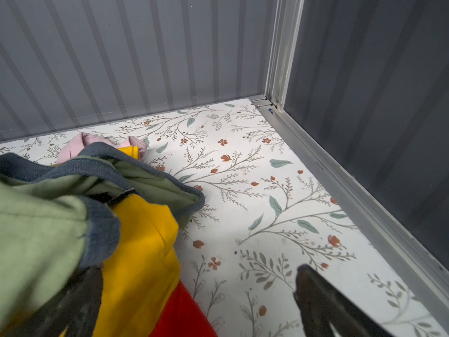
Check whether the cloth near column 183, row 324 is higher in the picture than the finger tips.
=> no
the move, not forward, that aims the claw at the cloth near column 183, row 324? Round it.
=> left: 1cm and down: 7cm
